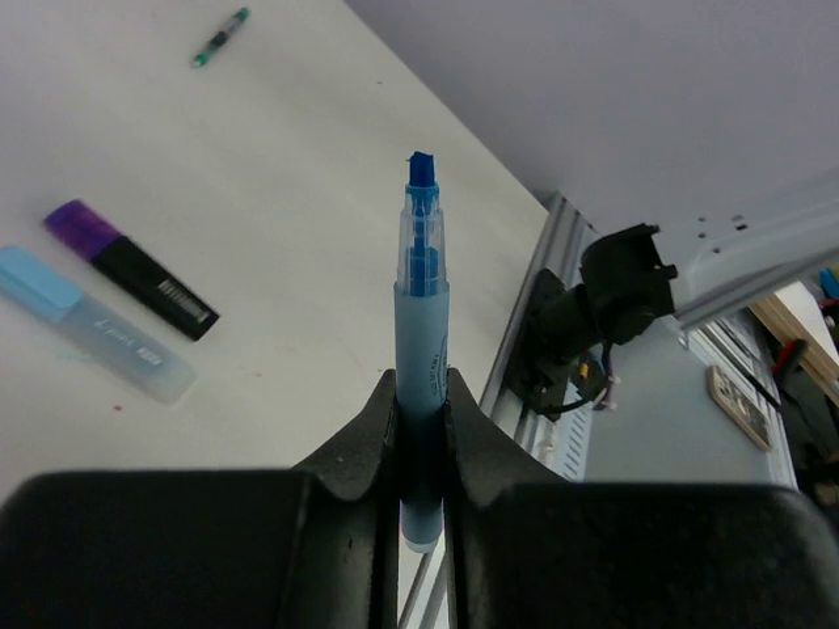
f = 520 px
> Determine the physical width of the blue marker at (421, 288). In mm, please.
It measures about 11 millimetres.
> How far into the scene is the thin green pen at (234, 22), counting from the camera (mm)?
Depth: 478 millimetres.
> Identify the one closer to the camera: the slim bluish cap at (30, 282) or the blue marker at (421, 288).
Pretty sure it's the blue marker.
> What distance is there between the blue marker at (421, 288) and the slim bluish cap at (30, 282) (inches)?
They're about 10.1 inches apart.
